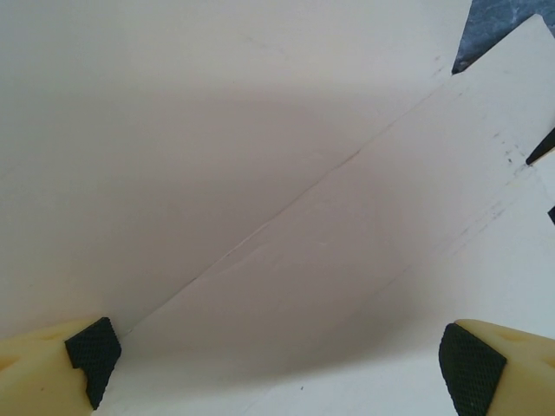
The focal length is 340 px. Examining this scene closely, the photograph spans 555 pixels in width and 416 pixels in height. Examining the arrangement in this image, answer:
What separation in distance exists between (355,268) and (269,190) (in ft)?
0.125

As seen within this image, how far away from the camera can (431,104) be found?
115mm

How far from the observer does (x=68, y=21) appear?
9.0 centimetres

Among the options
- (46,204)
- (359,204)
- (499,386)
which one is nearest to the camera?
(499,386)

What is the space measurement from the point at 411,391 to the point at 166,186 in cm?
10.7

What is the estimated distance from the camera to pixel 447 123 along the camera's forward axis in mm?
117

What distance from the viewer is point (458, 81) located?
0.385 ft

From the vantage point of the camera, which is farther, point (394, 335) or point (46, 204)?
point (394, 335)

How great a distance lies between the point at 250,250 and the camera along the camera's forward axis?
10.3 centimetres

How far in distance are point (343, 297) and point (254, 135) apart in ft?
0.193

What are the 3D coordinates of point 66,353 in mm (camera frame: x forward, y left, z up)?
(74, 45, -31)

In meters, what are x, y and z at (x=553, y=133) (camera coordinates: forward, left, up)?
(0.127, -0.105, 0.028)

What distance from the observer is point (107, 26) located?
0.302 ft

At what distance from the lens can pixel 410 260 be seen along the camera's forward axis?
0.379 ft

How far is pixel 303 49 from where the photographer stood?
0.105 m

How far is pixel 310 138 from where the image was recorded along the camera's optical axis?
106mm

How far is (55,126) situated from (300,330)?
9.2cm

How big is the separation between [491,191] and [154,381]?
12.8cm

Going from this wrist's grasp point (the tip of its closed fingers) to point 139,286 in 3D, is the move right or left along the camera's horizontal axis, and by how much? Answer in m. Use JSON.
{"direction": "left", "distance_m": 0.039}

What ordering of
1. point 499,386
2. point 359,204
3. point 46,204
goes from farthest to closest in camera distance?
point 359,204
point 46,204
point 499,386

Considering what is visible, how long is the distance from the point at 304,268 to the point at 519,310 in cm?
8.7

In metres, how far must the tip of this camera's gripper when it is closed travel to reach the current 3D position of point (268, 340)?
0.013

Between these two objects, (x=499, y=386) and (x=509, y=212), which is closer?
(x=499, y=386)

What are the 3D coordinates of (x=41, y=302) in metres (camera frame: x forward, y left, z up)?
(0.091, 0.062, -0.025)

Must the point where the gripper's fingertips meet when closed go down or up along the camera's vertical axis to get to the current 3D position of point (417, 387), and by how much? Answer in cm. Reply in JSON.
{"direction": "down", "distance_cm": 2.8}

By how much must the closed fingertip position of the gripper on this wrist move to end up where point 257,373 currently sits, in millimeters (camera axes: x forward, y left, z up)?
(11, 6, -16)

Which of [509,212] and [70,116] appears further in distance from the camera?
[509,212]
